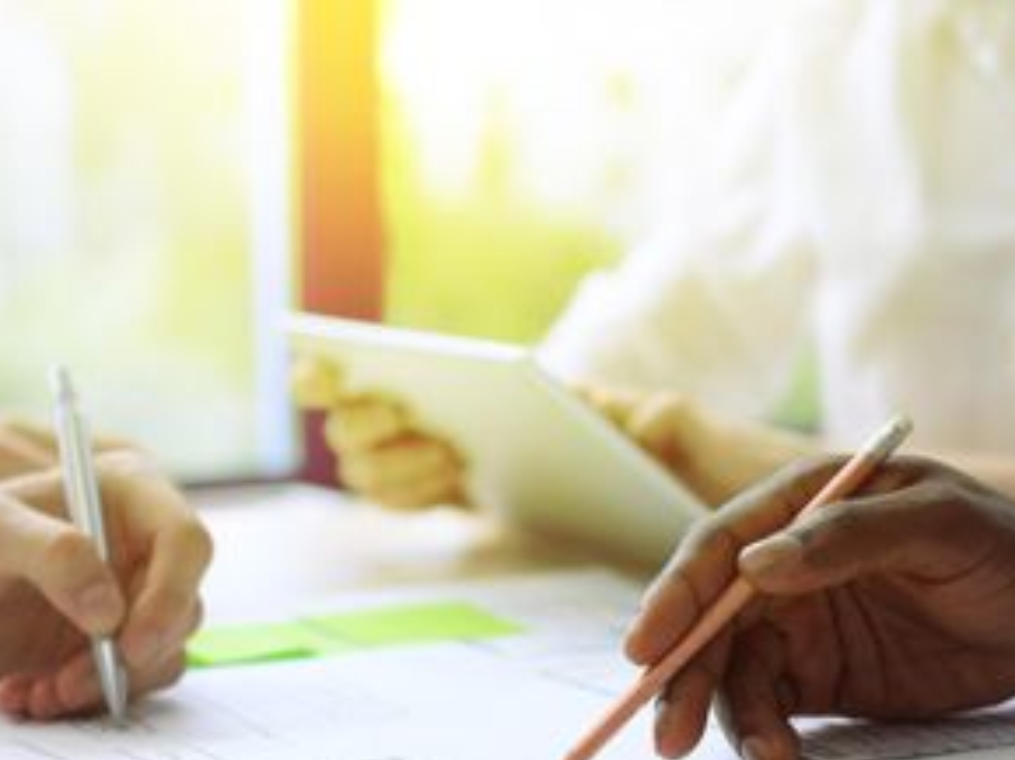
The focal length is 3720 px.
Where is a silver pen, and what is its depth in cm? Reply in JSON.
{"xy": [85, 520], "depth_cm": 128.1}
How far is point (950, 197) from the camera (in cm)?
190.5
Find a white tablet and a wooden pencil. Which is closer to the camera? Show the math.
White tablet: pixel (516, 436), depth ≈ 155.5 cm
Wooden pencil: pixel (722, 607), depth ≈ 116.5 cm
Compare the depths: 116.5 < 155.5
Closer to the camera: wooden pencil
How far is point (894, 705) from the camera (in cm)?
122.2
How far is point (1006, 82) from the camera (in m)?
1.89
